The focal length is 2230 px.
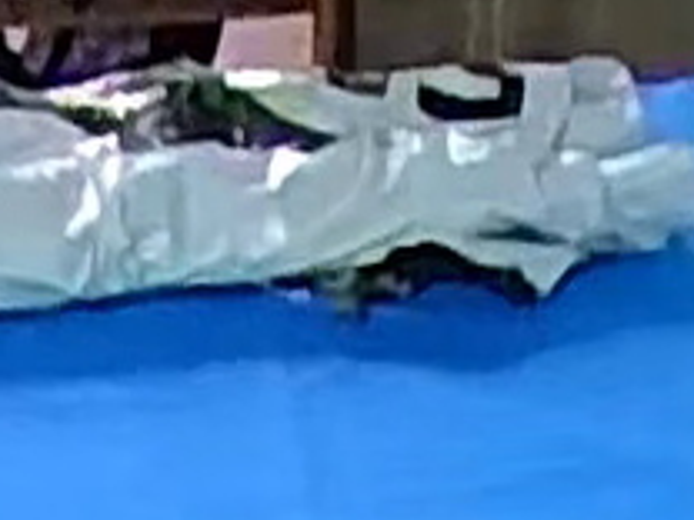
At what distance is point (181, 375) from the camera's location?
2.638 ft

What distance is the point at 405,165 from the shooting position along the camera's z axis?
2.860ft

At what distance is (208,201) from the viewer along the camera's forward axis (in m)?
0.850

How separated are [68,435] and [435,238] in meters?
0.162

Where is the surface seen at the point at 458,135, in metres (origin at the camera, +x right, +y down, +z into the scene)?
(0.045, -0.050, 0.889)

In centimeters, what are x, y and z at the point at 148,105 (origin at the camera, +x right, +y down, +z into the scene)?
(-7.7, -6.1, 88.8)

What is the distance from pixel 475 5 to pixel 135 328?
1.677m

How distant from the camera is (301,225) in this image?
33.34 inches

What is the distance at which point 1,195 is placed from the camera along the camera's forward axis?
84.3 centimetres

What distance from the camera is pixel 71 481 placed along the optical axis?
73.5 cm

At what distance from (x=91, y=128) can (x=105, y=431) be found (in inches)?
6.73

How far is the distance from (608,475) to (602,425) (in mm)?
33

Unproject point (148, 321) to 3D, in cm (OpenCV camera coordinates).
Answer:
(-7.3, 2.3, 83.5)

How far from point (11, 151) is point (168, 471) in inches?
6.98

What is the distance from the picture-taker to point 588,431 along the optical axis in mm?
748

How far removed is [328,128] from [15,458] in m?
0.216

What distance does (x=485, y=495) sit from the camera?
2.384 feet

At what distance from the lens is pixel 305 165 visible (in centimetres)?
86.5
